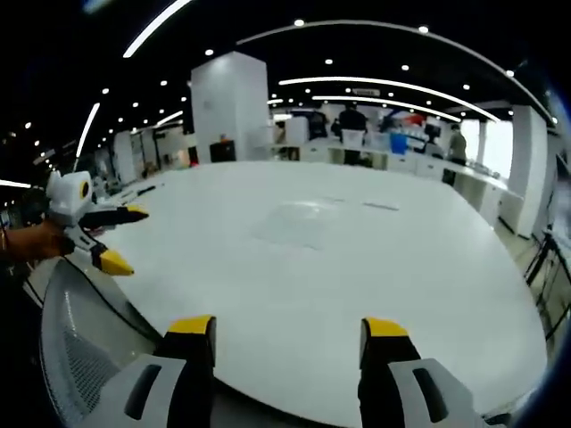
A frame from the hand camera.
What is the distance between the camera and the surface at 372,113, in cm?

423.3 centimetres

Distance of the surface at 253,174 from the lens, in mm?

962 millimetres

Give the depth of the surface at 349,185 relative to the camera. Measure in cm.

74.7 centimetres

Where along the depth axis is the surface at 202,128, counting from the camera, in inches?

96.8 inches

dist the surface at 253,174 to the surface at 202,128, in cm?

225.3 centimetres

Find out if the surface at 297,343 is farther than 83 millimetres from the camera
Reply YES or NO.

YES

